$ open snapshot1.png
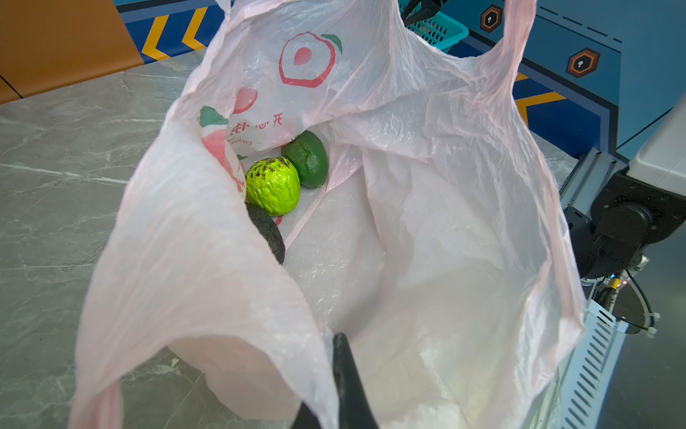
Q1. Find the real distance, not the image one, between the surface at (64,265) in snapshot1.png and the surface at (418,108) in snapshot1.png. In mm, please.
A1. Around 424 millimetres, point to point.

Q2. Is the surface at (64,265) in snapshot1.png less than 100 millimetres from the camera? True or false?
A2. false

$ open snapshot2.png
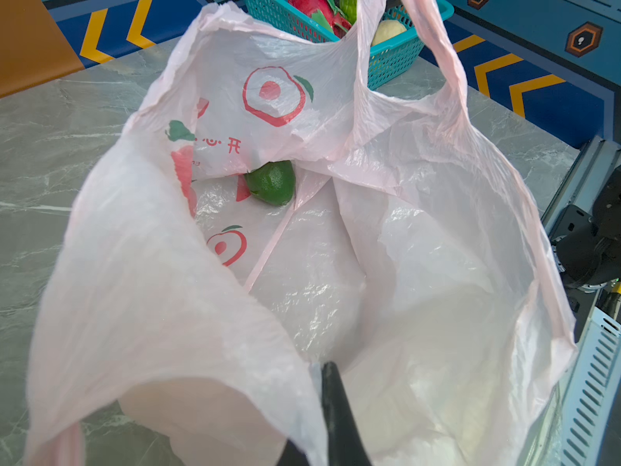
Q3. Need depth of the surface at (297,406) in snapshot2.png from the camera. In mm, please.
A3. I'd estimate 69 millimetres.

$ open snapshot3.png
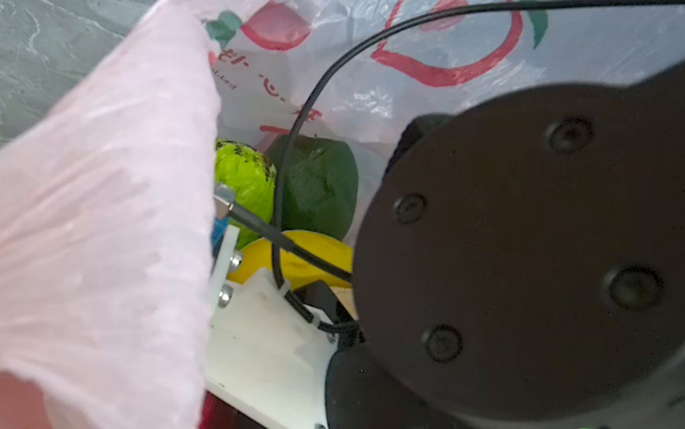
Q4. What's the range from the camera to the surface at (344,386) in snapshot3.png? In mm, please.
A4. That's 186 millimetres.

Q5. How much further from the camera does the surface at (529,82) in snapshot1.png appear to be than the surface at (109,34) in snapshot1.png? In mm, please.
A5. 73 millimetres behind.

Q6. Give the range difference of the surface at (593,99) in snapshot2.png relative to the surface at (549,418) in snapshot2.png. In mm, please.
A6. 184 millimetres farther.

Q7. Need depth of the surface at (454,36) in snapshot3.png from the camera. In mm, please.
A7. The camera is 251 millimetres from the surface at (454,36) in snapshot3.png.

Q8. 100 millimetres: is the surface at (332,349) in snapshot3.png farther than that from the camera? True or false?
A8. true

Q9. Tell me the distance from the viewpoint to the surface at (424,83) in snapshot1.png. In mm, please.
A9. 209 millimetres.

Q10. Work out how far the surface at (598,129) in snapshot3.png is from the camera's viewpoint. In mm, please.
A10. About 108 millimetres.

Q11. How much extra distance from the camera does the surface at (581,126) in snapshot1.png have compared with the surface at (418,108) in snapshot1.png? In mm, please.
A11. It's 276 millimetres farther away.

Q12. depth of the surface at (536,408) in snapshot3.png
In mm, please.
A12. About 94 millimetres from the camera.

